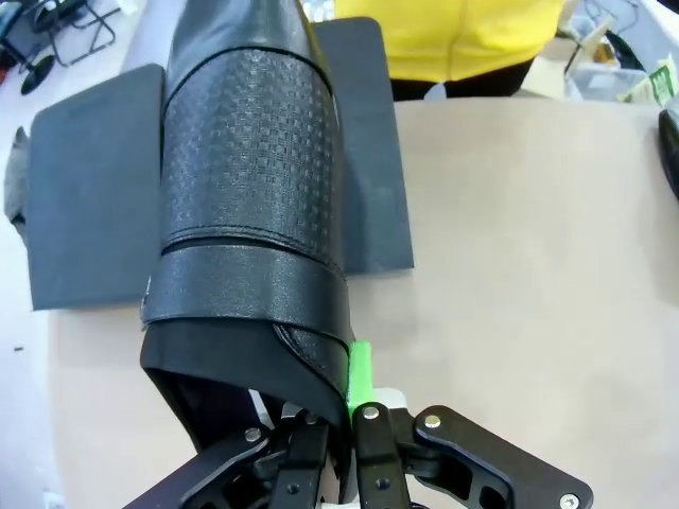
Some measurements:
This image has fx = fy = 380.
[INFO] nearer the camera, the point at (48, 375) or the point at (386, 249): The point at (386, 249)
[INFO] farther item, the point at (64, 246) vs the point at (275, 258): The point at (64, 246)
[INFO] the point at (500, 215) distance from lens: 0.388 meters
[INFO] the stand at (90, 203) depth from viewpoint: 0.346 meters
[INFO] depth of the point at (152, 187): 0.339 meters
